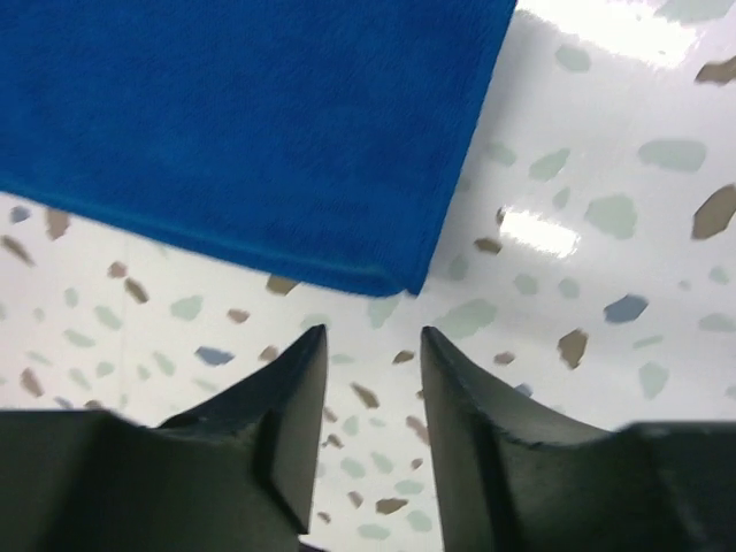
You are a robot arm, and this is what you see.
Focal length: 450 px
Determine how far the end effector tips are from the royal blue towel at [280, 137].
78 mm

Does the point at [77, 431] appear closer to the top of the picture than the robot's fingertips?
no

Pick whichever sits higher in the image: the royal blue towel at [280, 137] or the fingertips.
the royal blue towel at [280, 137]

